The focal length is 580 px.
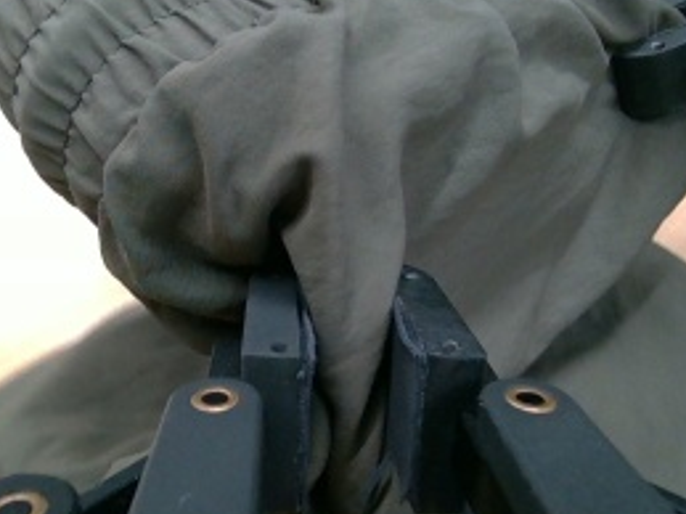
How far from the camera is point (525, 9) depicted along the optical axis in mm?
149

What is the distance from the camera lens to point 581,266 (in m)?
0.189

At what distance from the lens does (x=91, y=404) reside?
18.7cm

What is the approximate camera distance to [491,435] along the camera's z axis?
0.068 meters

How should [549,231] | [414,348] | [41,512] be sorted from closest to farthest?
[41,512] < [414,348] < [549,231]

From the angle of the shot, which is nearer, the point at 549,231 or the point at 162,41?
the point at 162,41

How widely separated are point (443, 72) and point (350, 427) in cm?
6.5

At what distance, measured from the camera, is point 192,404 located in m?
0.069

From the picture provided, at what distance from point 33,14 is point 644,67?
0.163m

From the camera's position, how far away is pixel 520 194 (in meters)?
0.158

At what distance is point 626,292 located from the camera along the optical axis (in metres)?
0.261

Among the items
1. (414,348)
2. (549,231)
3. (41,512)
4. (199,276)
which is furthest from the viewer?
(549,231)

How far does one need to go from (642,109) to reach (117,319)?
0.642 ft

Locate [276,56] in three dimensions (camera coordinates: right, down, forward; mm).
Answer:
(-11, -31, 91)

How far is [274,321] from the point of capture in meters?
0.085

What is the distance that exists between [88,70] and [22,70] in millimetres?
16

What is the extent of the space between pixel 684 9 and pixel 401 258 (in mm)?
153

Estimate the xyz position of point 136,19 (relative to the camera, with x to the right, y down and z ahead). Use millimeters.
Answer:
(-39, -44, 106)

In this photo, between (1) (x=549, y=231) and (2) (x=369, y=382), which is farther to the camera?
(1) (x=549, y=231)

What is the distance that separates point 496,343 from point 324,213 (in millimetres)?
90

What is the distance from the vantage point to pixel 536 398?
7.4 centimetres

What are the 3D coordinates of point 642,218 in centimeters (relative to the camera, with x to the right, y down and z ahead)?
(9.7, -1.2, 19.7)

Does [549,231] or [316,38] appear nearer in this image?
[316,38]
